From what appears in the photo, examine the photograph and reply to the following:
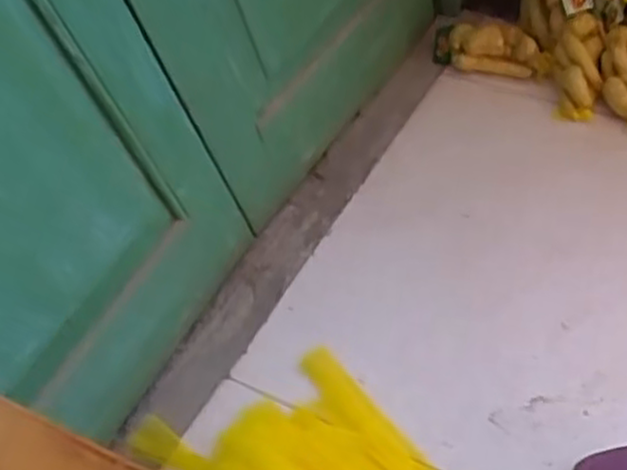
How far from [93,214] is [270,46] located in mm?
335

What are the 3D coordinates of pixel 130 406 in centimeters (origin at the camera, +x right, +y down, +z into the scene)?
(-21.2, 20.7, 94.3)

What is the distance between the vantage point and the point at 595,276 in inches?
36.86

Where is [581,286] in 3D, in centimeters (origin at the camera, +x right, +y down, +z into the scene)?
(35.2, 6.7, 93.2)

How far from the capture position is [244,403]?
946mm

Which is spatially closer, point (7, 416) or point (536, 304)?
point (7, 416)

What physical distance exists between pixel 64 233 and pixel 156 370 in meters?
0.246

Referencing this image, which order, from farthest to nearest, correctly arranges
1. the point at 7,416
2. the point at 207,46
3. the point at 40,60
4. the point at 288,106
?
the point at 288,106
the point at 207,46
the point at 40,60
the point at 7,416

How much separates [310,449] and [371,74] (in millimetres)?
645

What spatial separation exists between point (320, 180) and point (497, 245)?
0.292 metres

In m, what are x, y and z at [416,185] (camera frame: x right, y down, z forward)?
(0.155, -0.073, 1.094)

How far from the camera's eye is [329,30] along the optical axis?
1113 mm

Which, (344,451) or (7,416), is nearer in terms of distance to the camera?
(7,416)

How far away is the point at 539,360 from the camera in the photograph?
87.0cm

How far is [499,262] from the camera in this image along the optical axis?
0.994 meters

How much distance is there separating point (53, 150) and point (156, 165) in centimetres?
15.1

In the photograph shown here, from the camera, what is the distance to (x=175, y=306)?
0.972m

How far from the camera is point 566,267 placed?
0.959m

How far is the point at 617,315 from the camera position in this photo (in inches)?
34.90

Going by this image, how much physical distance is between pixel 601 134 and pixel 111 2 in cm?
67.6

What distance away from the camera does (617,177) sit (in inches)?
39.79

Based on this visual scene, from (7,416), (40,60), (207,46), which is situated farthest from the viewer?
(207,46)

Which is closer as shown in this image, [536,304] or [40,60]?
[40,60]
